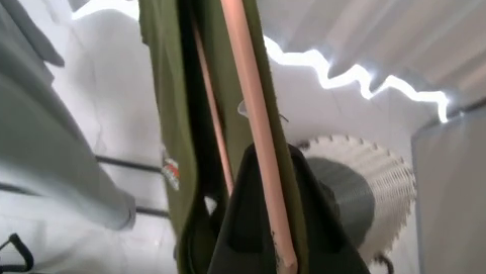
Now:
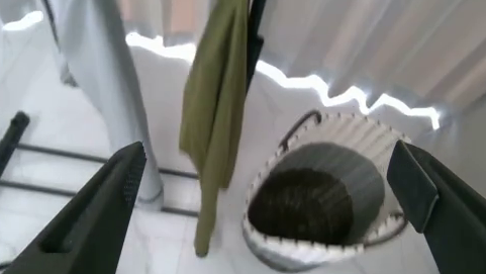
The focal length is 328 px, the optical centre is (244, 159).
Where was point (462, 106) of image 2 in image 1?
[475, 98]
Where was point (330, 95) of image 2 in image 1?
[330, 75]
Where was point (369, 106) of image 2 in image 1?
[372, 90]
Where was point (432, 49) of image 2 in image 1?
[453, 35]
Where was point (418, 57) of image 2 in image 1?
[435, 43]
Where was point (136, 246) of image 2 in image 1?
[111, 248]
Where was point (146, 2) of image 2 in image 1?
out of view
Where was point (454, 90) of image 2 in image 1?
[469, 78]
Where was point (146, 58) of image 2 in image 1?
[121, 25]
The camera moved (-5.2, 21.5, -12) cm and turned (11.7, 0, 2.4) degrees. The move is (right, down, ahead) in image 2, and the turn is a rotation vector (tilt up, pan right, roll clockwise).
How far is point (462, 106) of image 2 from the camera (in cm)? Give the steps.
In image 1: (475, 98)
Lens distortion: small
Corrected for the turn = (475, 98) rotated by (-11.7, 0, -2.4) degrees = (469, 156)
Disparity in y = 156 - 106 = 50 px
Pixels from centre = 156 - 159 = -3 px
Depth = (focal length * move down - pixels from centre * move ahead) / disparity = (328 * 21.5 - (-3) * (-12)) / 50 = (7052 - 36) / 50 = 7016 / 50 = 140.3 cm
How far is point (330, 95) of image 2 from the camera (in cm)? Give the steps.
In image 1: (330, 75)
Lens distortion: small
Corrected for the turn = (330, 75) rotated by (-11.7, 0, -2.4) degrees = (325, 140)
Disparity in y = 140 - 95 = 45 px
Pixels from centre = 140 - 159 = -19 px
Depth = (focal length * move down - pixels from centre * move ahead) / disparity = (328 * 21.5 - (-19) * (-12)) / 45 = (7052 - 228) / 45 = 6824 / 45 = 151.6 cm
